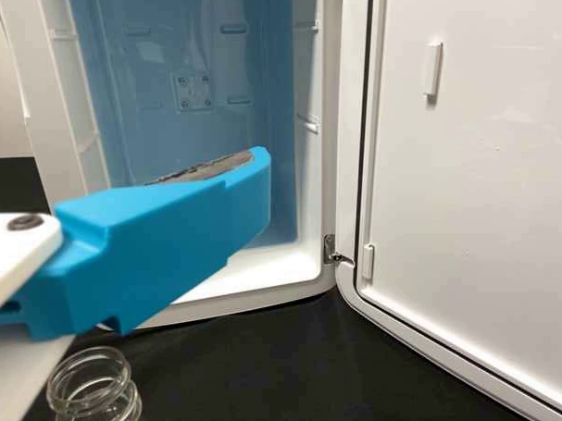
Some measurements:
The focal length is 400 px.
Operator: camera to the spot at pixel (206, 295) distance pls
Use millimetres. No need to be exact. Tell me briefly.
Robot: 416 mm.
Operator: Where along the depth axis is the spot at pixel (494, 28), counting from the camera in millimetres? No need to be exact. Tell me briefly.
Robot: Approximately 247 mm.
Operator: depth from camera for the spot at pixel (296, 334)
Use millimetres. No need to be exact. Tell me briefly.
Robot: Somewhere near 395 mm.
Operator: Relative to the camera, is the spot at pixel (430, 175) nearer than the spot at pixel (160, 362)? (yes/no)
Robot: Yes.
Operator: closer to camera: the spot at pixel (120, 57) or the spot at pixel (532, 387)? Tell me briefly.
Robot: I'd say the spot at pixel (532, 387).
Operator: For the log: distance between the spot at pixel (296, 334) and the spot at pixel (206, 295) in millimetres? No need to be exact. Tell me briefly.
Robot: I get 101 mm.
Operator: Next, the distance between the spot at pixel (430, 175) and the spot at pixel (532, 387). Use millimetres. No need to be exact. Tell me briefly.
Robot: Close to 165 mm.
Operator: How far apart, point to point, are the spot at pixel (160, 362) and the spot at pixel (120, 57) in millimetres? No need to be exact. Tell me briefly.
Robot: About 340 mm.
